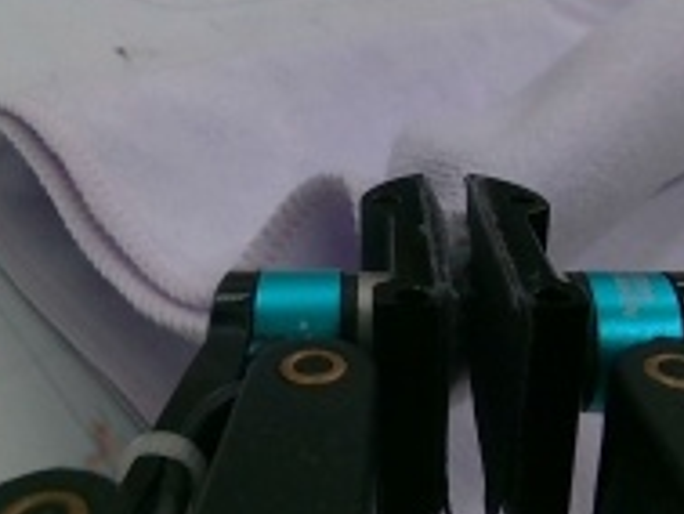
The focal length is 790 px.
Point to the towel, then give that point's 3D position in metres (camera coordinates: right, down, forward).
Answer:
(200, 161), at (-0.039, -0.027, 0.219)

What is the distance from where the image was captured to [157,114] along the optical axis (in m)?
0.23

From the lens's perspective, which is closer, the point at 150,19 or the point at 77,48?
the point at 77,48

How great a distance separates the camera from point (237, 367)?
8.0cm

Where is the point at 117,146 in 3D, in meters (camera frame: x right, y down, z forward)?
(-0.059, -0.029, 0.209)

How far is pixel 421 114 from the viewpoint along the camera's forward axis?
0.28 m

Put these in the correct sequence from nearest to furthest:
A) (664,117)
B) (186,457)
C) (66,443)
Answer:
(186,457), (66,443), (664,117)

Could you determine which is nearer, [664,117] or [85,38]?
[664,117]

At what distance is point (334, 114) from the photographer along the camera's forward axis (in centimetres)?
26.0

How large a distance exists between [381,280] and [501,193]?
2.9cm

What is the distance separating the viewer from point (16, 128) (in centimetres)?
15.9

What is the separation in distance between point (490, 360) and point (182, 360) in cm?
9.1

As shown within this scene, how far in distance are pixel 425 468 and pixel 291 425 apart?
0.084 feet

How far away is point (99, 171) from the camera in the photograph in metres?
0.16

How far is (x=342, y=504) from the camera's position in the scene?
0.184 feet

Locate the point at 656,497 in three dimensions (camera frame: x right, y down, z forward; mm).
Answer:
(25, 19, 64)

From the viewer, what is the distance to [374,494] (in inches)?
2.48
